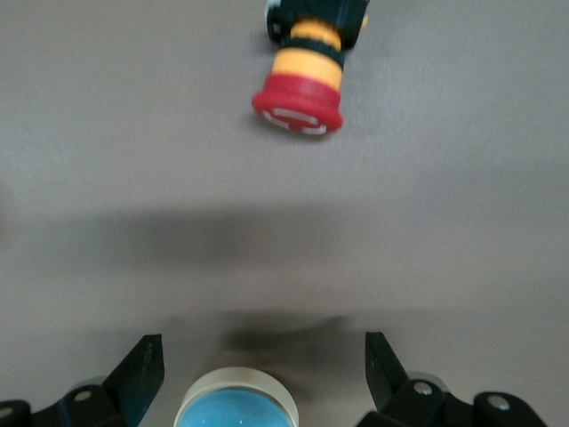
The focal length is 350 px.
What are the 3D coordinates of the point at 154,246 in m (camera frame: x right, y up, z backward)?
(-0.065, -0.016, -0.169)

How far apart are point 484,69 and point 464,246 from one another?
0.082 meters

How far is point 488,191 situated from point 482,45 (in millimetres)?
66

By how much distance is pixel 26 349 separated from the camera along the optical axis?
0.178 m

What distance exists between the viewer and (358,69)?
156mm

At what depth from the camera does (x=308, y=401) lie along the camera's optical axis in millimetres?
179

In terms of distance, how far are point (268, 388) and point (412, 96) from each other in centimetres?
15.6

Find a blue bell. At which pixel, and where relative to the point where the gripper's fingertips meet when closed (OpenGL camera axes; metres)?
(238, 406), offset (-0.011, -0.028, 0.008)

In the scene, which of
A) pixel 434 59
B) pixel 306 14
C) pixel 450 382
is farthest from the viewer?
pixel 450 382

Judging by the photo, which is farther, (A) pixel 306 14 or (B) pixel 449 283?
(B) pixel 449 283

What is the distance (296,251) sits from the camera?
0.168m

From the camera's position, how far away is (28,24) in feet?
0.514

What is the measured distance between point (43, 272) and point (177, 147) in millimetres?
95

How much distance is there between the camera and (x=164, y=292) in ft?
0.565

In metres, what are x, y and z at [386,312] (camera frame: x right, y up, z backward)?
(0.050, -0.049, -0.171)

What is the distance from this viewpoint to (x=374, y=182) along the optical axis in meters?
0.162

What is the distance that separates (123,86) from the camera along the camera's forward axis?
0.159m

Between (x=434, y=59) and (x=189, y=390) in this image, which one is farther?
(x=189, y=390)
